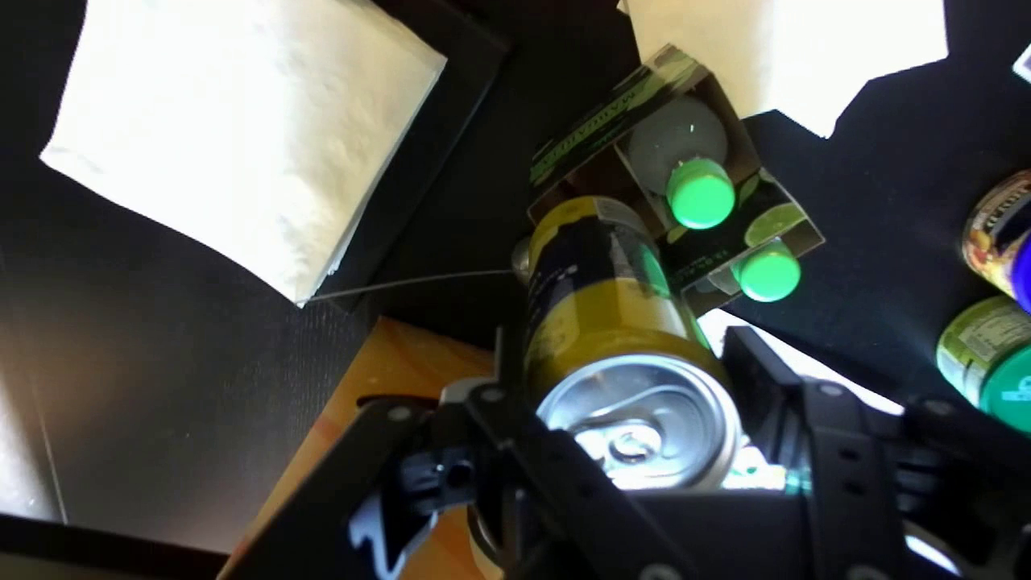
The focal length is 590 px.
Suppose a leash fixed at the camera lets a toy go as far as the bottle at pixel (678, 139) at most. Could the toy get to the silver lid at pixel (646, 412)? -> yes
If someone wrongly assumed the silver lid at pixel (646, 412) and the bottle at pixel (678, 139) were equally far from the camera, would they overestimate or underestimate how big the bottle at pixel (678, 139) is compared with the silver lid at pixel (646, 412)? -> underestimate
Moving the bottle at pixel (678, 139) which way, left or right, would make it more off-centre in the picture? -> right
